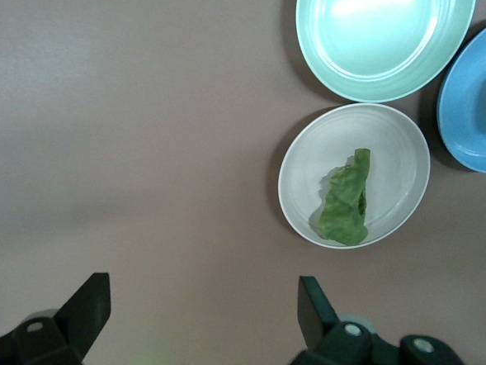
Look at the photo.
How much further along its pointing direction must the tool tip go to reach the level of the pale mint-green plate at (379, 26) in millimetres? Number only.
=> 221
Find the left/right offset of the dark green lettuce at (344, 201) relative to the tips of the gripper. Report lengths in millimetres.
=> right: 160
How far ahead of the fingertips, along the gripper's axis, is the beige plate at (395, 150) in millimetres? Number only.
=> 261
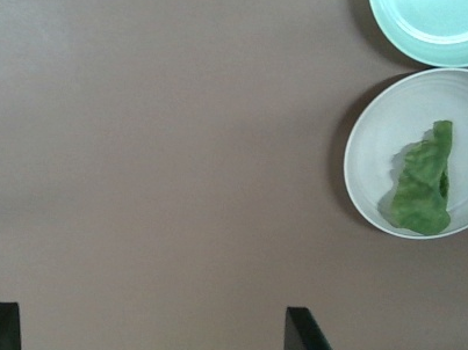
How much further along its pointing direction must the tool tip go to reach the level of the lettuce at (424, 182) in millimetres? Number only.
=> 325
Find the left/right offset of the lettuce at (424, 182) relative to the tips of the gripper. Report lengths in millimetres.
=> right: 274
